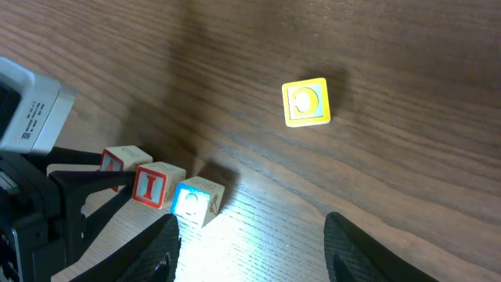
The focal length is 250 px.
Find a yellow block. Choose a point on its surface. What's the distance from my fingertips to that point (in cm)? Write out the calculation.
Where the fingertips would meet: at (247, 233), depth ~ 9.5 cm
Yellow block: at (304, 102), depth ~ 17.1 cm
Ahead = object depth - fingertip depth = 17.1 - 9.5 = 7.6 cm
Right of the fingertips ~ 3.8 cm
Down from the fingertips ~ -6.0 cm
Distance = sqrt(ahead**2 + right**2 + down**2) = sqrt(7.6**2 + 3.8**2 + (-6.0)**2) = 10.4 cm
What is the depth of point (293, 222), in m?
0.205
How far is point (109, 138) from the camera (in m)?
0.256
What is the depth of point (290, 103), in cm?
17.5
